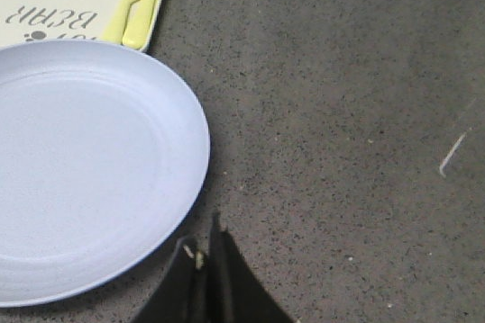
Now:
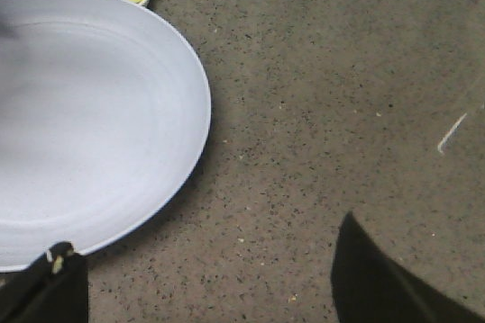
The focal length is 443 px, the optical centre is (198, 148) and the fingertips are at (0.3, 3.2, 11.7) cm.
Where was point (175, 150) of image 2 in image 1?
[177, 184]
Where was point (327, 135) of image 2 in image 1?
[322, 162]
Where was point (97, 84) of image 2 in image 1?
[102, 125]
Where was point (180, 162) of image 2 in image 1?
[183, 195]
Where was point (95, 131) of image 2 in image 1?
[101, 170]
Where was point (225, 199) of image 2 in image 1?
[228, 228]
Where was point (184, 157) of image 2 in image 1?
[186, 190]
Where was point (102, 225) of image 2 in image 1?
[110, 258]
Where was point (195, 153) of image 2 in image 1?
[196, 186]
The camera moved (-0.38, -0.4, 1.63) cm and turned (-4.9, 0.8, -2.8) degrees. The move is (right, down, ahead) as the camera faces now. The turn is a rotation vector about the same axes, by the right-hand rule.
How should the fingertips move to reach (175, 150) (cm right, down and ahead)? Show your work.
Same point in image 1: (177, 184)
Lens distortion: small
With the camera's turn undone = (177, 184) rotated by (4.9, -0.8, 2.8) degrees = (170, 145)
Parallax in x = 170 - 175 = -5 px, too small to triangulate
Depth ≈ 28.9 cm
Right of the camera = (x - centre x) * depth / focal length = (175 - 198) * 28.9 / 443 = -1.5 cm
Down from the camera = (y - centre y) * depth / focal length = (150 - 148) * 28.9 / 443 = 0.1 cm
From the fingertips = (right, down, depth) - fingertips = (-1.5, 0.1, 28.9) - (0.3, 3.2, 11.7) = (-1.8, -3.1, 17.2) cm
If I closed now, would that point be between the fingertips? no
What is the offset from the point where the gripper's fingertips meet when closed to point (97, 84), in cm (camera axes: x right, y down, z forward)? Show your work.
Same point in image 1: (102, 125)
Lens distortion: small
With the camera's turn undone = (102, 125) rotated by (4.9, -0.8, 2.8) degrees = (97, 82)
Parallax in y = 82 - 84 = -2 px, too small to triangulate
Depth ≈ 32.8 cm
Right of the camera = (x - centre x) * depth / focal length = (97 - 198) * 32.8 / 443 = -7.5 cm
Down from the camera = (y - centre y) * depth / focal length = (84 - 148) * 32.8 / 443 = -4.7 cm
From the fingertips = (right, down, depth) - fingertips = (-7.5, -4.7, 32.8) - (0.3, 3.2, 11.7) = (-7.8, -7.9, 21.1) cm
If I closed now, would that point be between the fingertips? no
